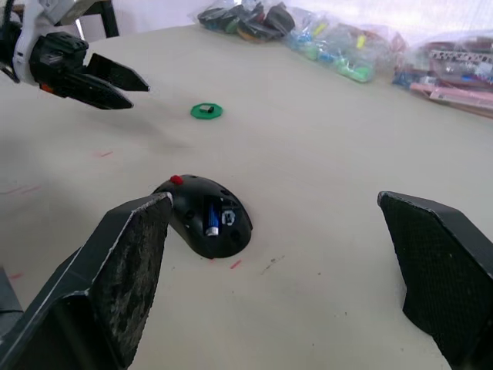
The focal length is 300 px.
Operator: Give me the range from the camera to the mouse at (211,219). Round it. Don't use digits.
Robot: twenty-six centimetres
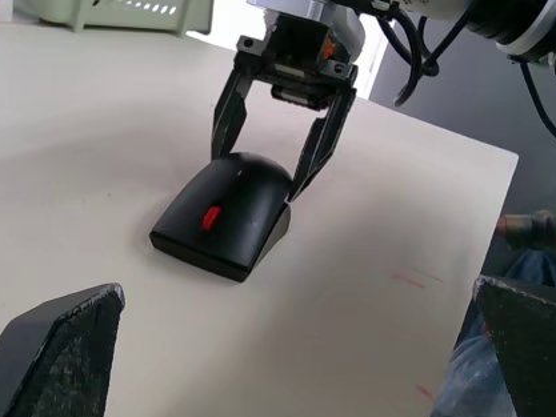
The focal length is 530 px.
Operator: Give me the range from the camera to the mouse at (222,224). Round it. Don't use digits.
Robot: twenty-seven centimetres
